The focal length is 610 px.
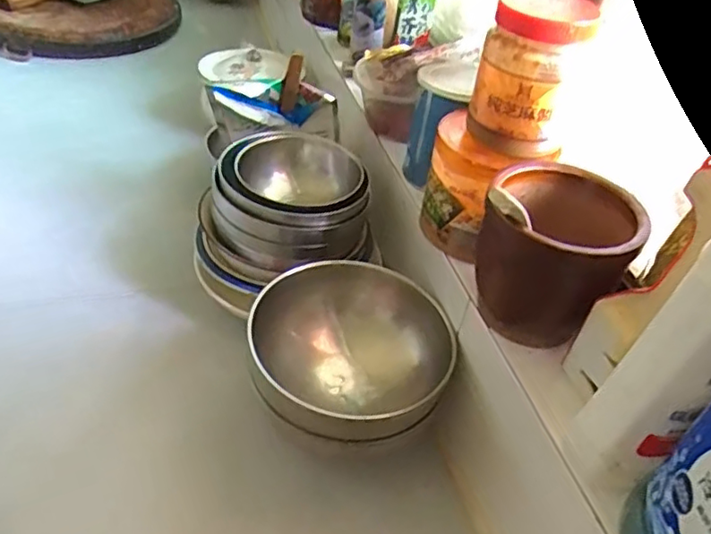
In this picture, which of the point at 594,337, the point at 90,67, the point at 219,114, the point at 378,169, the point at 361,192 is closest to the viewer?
the point at 594,337

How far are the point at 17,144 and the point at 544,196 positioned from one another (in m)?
0.703

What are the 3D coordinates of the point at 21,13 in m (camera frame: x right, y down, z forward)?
(-0.579, -0.439, 1.062)

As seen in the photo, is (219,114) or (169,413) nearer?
(169,413)

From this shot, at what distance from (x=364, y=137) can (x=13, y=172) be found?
0.453 metres

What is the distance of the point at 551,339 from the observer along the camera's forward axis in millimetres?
444

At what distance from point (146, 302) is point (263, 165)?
0.191m

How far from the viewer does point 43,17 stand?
1074 mm

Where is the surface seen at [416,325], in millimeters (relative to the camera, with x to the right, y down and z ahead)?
(53, 51, 531)

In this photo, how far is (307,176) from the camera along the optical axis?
64.4 centimetres

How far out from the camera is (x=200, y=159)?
0.859 m

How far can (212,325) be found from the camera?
62.0 centimetres

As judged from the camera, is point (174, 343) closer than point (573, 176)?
No

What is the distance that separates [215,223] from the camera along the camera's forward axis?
610mm

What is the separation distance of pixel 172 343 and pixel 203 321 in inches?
1.47

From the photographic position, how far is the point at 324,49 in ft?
2.934

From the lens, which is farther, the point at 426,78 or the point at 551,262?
the point at 426,78

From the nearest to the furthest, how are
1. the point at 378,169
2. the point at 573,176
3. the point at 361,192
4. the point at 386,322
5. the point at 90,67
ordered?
the point at 573,176 < the point at 386,322 < the point at 361,192 < the point at 378,169 < the point at 90,67

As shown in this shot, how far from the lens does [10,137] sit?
830 mm

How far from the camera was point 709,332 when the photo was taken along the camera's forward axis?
0.952ft

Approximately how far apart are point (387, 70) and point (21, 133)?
0.528 metres

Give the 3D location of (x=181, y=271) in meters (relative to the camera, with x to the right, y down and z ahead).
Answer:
(-0.188, 0.005, 0.661)

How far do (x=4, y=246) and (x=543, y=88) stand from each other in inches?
24.15
